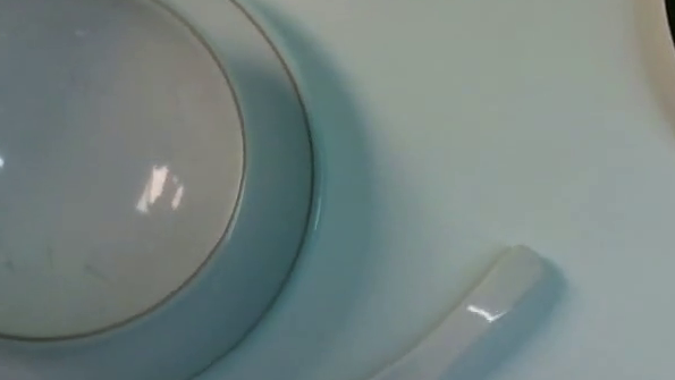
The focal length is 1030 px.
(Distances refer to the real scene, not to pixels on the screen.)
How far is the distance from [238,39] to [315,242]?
84mm

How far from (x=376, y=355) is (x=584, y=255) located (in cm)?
9.3

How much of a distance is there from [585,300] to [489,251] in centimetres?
4.4

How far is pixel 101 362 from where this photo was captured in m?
0.389

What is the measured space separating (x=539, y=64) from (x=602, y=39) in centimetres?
2.9

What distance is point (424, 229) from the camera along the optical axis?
0.407 meters

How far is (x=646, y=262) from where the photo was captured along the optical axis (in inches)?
15.98

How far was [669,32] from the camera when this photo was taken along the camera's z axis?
1.304ft

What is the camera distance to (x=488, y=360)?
1.309 feet

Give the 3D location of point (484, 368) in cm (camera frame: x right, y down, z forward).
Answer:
(5.7, 7.0, 39.9)

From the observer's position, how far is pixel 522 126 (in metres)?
0.414

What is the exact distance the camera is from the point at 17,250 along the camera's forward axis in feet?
1.301

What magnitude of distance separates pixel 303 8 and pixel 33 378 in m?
0.173

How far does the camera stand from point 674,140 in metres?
0.414

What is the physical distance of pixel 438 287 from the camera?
0.404 metres

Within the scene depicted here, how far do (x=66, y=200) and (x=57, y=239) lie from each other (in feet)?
0.049

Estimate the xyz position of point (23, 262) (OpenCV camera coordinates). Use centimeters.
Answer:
(-11.3, 2.7, 39.6)

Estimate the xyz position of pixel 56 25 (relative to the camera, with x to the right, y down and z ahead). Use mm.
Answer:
(-100, -59, 392)
